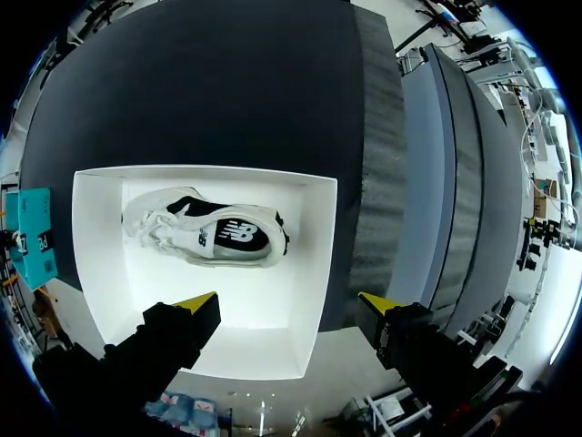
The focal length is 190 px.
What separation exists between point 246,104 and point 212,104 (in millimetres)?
66

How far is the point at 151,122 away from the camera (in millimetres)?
268

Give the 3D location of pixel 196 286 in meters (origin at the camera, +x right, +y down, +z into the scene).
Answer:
(-0.179, 0.122, 0.327)

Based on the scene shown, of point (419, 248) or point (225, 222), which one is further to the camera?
point (419, 248)

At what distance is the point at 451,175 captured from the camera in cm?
43.8

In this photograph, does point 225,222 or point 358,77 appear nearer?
point 225,222

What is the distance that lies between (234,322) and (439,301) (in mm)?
658

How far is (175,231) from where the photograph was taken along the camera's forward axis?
0.759ft

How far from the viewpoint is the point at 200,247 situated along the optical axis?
0.767 feet

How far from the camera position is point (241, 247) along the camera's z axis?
289 millimetres

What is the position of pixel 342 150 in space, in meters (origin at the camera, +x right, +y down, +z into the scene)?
(0.101, -0.138, 0.339)

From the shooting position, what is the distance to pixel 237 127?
303mm

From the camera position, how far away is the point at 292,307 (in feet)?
1.16

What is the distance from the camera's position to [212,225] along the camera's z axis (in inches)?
9.22

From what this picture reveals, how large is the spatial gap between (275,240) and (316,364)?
369 mm

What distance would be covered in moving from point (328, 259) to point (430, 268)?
1.761 feet

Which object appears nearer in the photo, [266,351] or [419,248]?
[266,351]

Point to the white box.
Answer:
[208,170]
